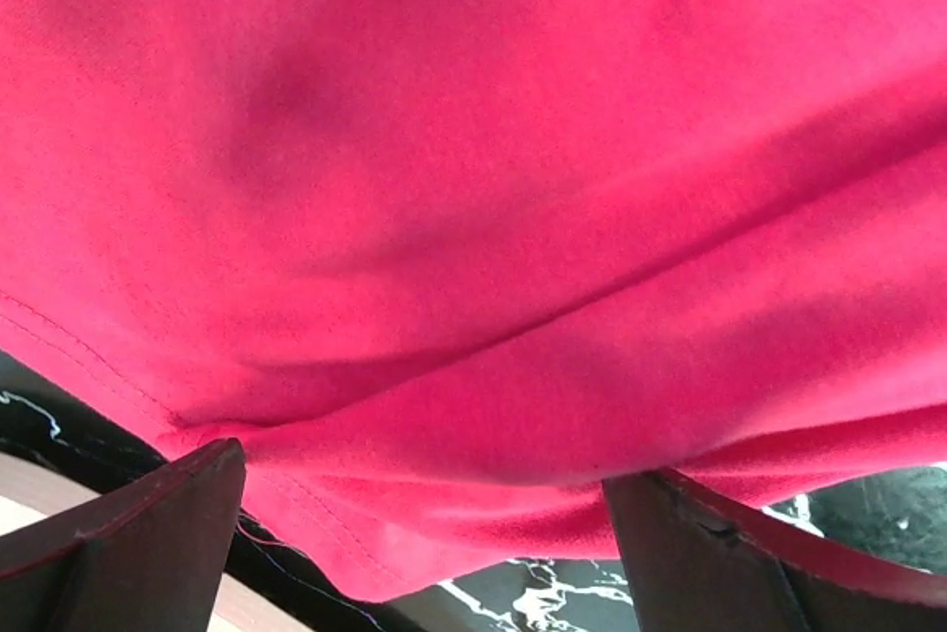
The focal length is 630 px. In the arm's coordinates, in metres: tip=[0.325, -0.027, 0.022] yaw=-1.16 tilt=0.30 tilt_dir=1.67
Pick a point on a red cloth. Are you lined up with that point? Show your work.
Red cloth: pixel (481, 248)
Going straight down, the gripper lands at: (423, 458)
Offset right in the image ≈ 0.009 m
Offset up in the image ≈ 0.055 m
Image right, in the arm's axes = (cos(yaw), sin(yaw)) = (cos(-1.16), sin(-1.16)) = (0.399, -0.917)
Image up, in the arm's axes = (-sin(yaw), cos(yaw)) = (0.917, 0.399)
Move = offset right × image right + offset up × image up = 0.009 × (0.399, -0.917) + 0.055 × (0.917, 0.399) = (0.054, 0.014) m
New position = tip + move = (0.325, -0.027) + (0.054, 0.014) = (0.379, -0.013) m
Distance to move = √(0.054² + 0.014²) = 0.056 m
Lined up (within 0.02 m)? 0.056 ≥ 0.02, so no
